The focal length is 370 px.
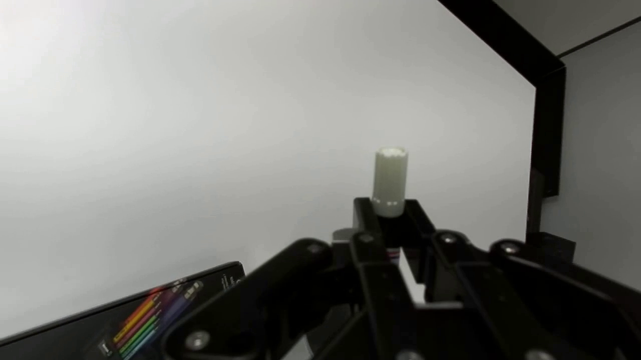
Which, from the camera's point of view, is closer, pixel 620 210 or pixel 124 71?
pixel 124 71

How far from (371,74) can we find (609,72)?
85.8 cm

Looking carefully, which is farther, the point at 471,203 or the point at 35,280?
the point at 471,203

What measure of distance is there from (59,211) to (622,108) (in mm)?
1183

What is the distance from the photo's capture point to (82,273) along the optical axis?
31.9 centimetres

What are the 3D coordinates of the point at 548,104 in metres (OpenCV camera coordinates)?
(0.649, -0.223, 1.059)

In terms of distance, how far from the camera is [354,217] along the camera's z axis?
0.518ft

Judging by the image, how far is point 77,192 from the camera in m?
0.33

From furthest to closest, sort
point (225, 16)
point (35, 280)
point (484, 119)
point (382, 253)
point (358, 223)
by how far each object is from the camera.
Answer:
point (484, 119), point (225, 16), point (35, 280), point (358, 223), point (382, 253)

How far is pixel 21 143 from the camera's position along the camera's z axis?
31.7cm

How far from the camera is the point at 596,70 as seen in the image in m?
1.05

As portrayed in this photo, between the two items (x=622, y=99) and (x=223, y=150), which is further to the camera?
(x=622, y=99)

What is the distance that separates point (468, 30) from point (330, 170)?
0.46 m

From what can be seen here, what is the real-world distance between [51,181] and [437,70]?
0.58 meters

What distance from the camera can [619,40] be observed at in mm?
1033

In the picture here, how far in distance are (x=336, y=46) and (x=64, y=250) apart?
16.20 inches

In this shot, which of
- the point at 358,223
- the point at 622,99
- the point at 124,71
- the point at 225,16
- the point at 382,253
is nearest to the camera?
the point at 382,253

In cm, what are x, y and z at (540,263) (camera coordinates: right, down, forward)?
(6.6, 2.5, 11.2)

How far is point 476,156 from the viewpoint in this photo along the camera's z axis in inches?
25.45

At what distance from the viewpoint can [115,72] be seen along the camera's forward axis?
1.207 ft

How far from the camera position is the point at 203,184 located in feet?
1.27

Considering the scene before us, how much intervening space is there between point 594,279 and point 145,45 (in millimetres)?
425

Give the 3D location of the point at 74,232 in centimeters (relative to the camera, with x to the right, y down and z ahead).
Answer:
(-21.7, 4.5, 32.2)
